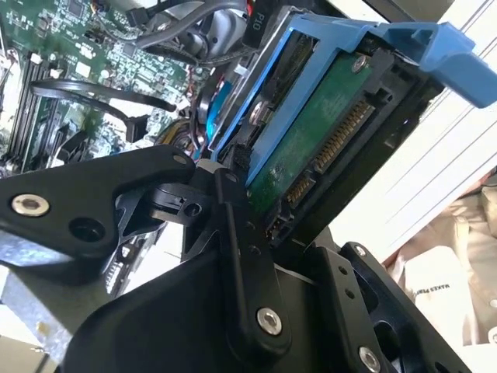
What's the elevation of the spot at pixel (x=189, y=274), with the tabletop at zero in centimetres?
30.0 centimeters.
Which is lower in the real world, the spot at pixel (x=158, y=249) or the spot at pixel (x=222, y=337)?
The spot at pixel (x=158, y=249).
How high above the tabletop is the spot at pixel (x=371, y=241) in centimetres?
0.0 centimeters.
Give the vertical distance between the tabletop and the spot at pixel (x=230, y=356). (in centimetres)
31.9 centimeters.
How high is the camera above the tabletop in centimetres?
35.1 centimeters.
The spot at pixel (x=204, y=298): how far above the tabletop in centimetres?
30.6 centimeters.
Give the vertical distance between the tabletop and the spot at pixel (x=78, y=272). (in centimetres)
30.7 centimeters.
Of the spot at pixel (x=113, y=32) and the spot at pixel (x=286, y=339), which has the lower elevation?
The spot at pixel (x=113, y=32).
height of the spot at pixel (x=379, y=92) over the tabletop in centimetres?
26.9 centimeters.
